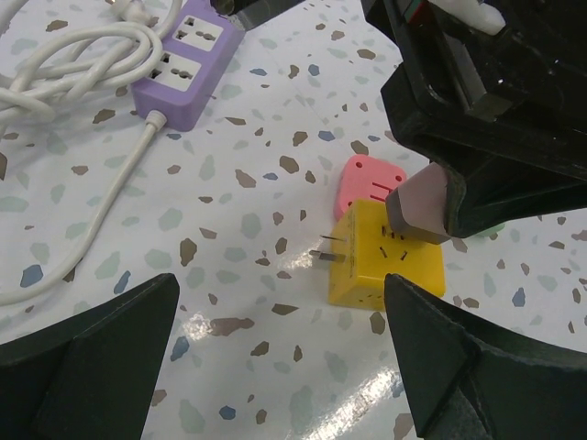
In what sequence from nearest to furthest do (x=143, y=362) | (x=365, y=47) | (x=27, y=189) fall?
(x=143, y=362) < (x=27, y=189) < (x=365, y=47)

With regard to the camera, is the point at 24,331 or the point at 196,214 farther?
the point at 196,214

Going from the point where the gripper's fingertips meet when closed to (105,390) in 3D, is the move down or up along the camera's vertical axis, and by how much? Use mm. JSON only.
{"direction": "down", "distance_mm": 19}

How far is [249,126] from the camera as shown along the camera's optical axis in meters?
0.309

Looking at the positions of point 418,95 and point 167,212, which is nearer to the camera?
point 418,95

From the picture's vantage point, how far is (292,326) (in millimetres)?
245

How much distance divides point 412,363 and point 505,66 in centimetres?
8.7

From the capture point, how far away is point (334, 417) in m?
0.227

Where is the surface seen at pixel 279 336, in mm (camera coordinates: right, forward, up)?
(-14, 241, -77)

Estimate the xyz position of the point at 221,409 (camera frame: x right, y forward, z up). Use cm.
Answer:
(-4.7, 21.5, -11.3)

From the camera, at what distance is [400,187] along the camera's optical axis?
20.0cm

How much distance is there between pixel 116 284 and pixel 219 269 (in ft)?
0.220

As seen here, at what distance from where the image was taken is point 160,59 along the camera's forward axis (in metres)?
0.279

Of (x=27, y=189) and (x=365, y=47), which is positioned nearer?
(x=27, y=189)

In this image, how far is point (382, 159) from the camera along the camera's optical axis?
0.326 metres

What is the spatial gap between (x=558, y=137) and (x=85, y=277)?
255 millimetres

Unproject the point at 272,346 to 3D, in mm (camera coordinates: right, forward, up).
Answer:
(-18, 237, -82)

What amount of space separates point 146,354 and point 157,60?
225 mm

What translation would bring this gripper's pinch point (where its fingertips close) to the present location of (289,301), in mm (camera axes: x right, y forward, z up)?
(1, 104, -31)

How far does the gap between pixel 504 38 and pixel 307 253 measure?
0.208 m

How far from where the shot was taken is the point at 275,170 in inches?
11.65

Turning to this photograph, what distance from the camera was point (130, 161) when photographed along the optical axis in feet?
0.855

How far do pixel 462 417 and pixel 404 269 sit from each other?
138mm

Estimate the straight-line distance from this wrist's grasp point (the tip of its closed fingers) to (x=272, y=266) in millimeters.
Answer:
113

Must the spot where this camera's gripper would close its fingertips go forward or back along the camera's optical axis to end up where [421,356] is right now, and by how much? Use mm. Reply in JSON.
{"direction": "back", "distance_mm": 43}

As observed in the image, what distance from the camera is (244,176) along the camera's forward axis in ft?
0.941

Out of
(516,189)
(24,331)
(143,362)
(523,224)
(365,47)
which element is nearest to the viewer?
(143,362)
